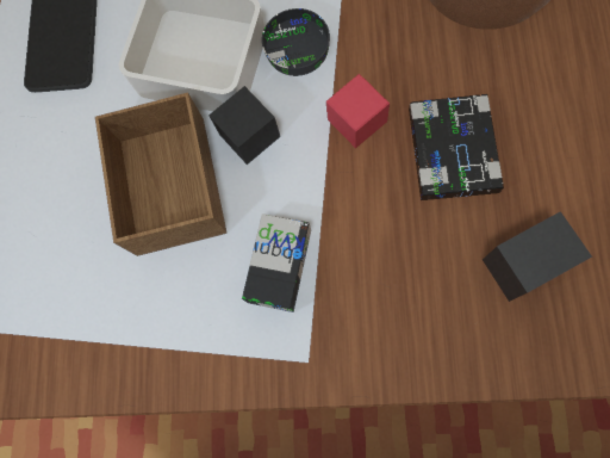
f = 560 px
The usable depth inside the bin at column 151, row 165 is 52 mm.
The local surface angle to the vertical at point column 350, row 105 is 90 degrees.
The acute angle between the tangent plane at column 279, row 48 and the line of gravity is 90 degrees.
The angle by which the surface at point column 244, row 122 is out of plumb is 90 degrees.
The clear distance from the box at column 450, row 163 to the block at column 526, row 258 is 45 mm.
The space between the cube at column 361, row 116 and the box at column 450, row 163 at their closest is 22 mm.
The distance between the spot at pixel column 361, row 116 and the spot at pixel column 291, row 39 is 131 mm.
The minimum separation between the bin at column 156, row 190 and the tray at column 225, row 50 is 10 mm.
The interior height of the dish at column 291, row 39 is 13 mm.
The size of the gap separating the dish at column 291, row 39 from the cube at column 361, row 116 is 48 mm.
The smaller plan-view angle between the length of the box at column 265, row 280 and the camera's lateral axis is 78 degrees.
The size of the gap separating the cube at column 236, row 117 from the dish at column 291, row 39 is 44 mm.
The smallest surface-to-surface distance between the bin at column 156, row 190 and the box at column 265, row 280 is 35 mm.
